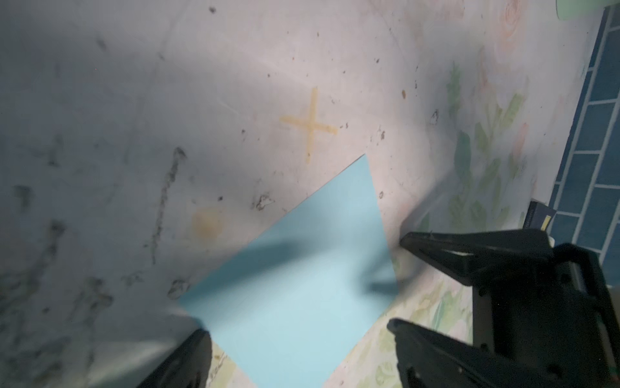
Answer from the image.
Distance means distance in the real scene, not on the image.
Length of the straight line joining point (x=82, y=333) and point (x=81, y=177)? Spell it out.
forty-nine millimetres

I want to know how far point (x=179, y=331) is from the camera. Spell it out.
eighty-nine millimetres

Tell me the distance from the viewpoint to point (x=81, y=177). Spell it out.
sixty-four millimetres

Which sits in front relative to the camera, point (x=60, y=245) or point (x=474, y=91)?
point (x=60, y=245)

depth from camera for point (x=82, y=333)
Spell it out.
seventy-one millimetres

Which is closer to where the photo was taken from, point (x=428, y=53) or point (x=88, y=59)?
point (x=88, y=59)

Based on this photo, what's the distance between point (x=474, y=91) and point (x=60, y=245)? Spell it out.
two hundred seventy-three millimetres

